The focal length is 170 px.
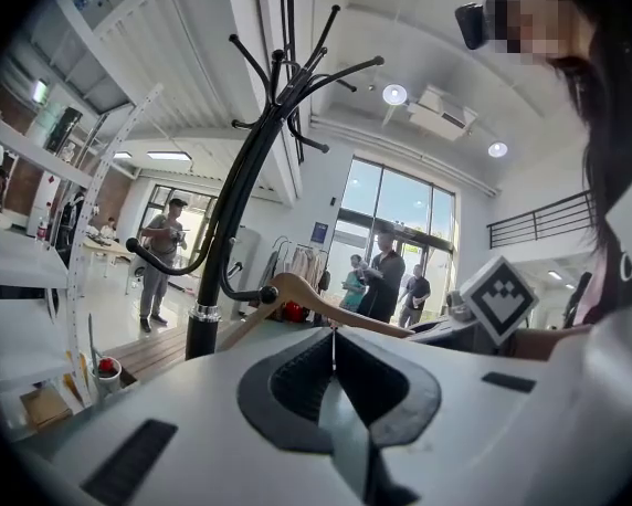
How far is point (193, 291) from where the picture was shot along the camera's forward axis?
338.0cm

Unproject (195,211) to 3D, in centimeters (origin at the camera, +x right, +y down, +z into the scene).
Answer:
(-331.4, -108.3, 398.2)

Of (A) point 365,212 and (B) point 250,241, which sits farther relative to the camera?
(A) point 365,212

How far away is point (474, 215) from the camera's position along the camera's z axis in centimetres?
380.2

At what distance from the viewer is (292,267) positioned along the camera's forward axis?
3.323 m

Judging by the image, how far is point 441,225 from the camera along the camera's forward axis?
4.049m

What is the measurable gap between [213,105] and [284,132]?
3.304 feet

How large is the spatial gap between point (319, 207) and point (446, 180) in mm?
4014

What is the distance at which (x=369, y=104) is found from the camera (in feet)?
10.778

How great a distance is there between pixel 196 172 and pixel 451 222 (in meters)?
7.413

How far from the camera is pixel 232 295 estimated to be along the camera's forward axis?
0.691 ft

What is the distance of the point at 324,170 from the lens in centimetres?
382.1

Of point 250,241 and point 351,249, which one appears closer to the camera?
point 250,241

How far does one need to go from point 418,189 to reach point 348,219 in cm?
242.2

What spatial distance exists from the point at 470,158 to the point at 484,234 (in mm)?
2522

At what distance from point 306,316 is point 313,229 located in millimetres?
1846

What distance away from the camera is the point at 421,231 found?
3.997m

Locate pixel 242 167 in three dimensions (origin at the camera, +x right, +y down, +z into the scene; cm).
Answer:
(-12.4, -14.0, 24.6)

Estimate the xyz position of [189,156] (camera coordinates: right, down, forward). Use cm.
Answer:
(-220.6, -161.1, 225.4)

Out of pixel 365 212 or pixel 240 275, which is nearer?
pixel 240 275

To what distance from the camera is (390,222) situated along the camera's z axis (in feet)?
13.082
